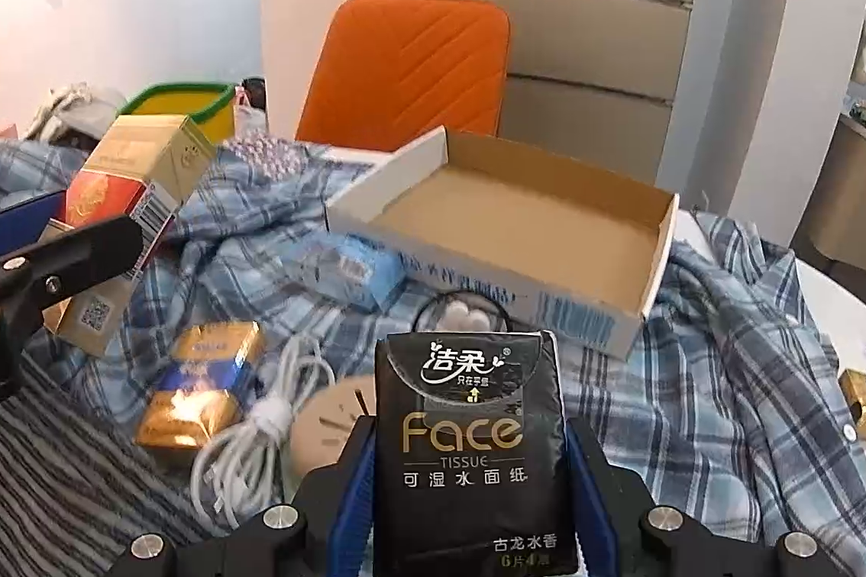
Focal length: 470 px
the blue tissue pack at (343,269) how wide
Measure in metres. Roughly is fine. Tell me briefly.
0.04 m, roughly.

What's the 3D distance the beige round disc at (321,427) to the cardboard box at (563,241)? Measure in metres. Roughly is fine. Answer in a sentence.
The distance is about 0.25 m.

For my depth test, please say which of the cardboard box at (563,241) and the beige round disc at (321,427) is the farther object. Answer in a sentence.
I'd go with the cardboard box.

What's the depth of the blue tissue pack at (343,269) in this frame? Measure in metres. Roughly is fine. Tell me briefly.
Around 0.30 m.

